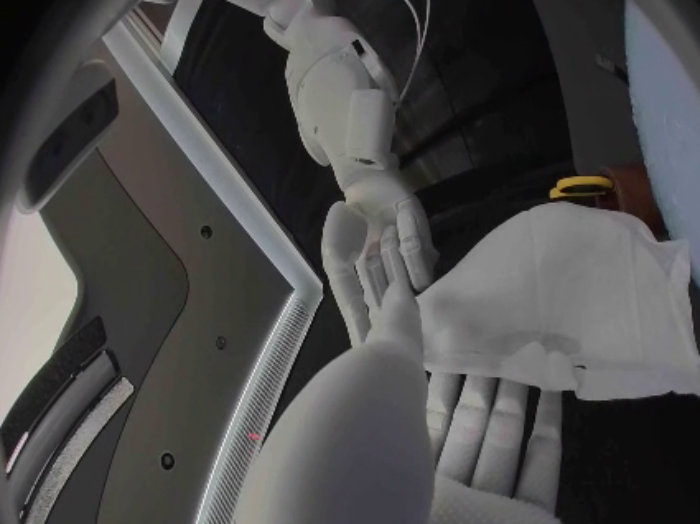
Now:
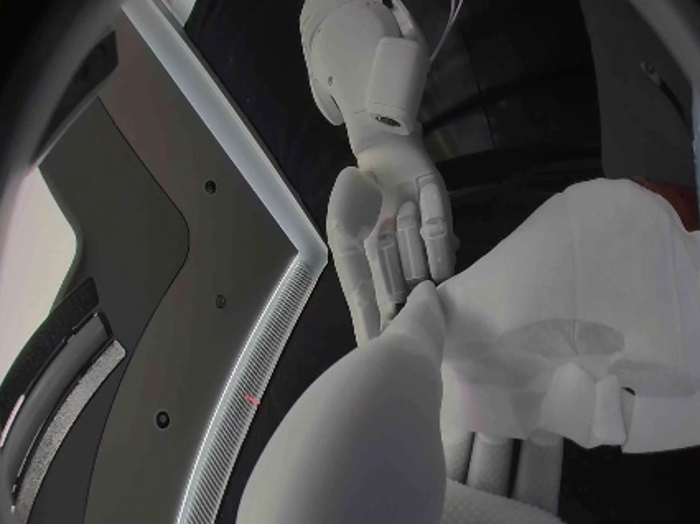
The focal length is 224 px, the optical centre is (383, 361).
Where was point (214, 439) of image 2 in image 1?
[220, 479]
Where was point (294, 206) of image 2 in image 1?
[287, 246]
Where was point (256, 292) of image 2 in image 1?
[255, 332]
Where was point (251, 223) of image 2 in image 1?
[247, 265]
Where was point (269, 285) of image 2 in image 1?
[267, 324]
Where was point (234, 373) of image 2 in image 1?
[237, 412]
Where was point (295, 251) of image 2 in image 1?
[291, 289]
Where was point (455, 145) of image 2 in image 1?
[437, 170]
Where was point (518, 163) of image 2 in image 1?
[497, 179]
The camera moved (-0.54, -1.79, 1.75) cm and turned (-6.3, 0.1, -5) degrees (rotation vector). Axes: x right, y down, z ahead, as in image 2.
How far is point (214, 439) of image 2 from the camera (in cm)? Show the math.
Match in image 1: (220, 479)
Lens distortion: too large to triangulate
Estimated depth ≈ 108.5 cm
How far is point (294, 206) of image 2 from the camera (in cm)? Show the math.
Match in image 1: (287, 246)
Lens distortion: too large to triangulate
Estimated depth ≈ 134.2 cm
